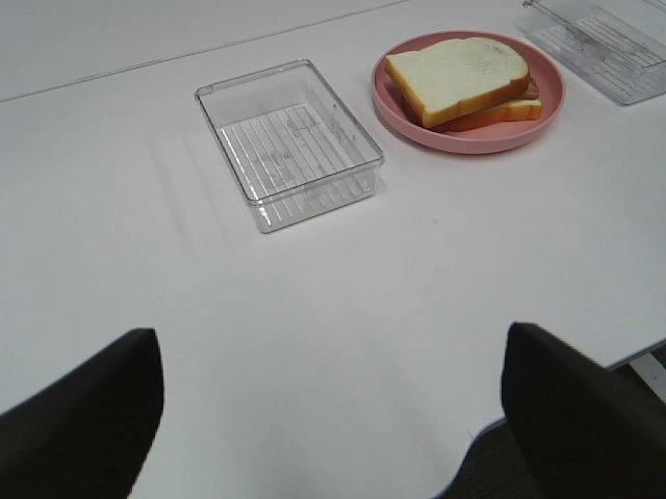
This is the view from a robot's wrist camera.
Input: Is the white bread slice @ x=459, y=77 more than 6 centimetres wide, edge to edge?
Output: yes
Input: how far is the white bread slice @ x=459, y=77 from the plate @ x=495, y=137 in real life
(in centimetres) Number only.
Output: 7.4
